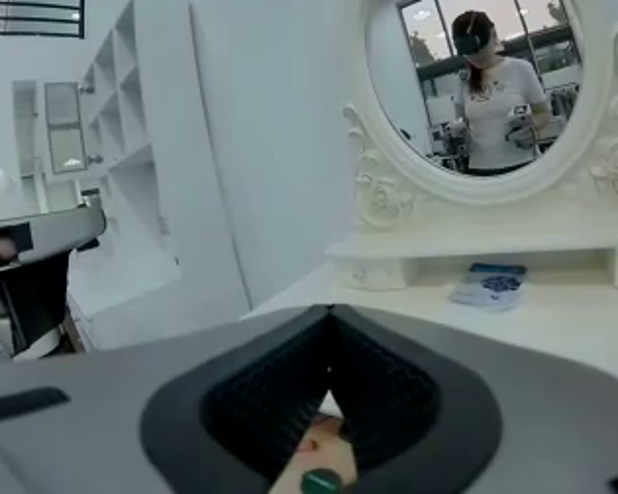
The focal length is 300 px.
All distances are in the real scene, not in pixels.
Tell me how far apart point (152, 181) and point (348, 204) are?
1306 mm

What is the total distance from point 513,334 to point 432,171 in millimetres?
350

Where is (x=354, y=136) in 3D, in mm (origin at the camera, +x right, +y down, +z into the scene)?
(107, -258, 657)

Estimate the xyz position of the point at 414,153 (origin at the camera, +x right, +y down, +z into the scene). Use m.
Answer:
(0.230, -0.193, 0.592)

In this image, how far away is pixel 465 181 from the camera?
0.546 metres

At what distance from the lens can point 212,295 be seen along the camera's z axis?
117.6cm

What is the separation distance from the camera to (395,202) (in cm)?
65.1

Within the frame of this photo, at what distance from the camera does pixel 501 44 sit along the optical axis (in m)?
0.418

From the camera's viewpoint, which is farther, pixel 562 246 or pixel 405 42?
pixel 405 42

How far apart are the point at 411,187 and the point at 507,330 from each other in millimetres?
349

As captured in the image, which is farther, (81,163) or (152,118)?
(81,163)

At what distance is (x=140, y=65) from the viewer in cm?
86.0

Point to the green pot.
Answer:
(320, 487)

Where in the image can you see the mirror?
(481,61)

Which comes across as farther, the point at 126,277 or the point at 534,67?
the point at 126,277

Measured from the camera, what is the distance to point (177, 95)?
98.3 centimetres

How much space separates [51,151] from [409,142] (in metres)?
1.910

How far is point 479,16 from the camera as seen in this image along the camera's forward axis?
415mm

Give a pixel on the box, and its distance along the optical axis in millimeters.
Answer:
(493, 283), 505 millimeters

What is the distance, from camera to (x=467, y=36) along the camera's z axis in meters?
0.448
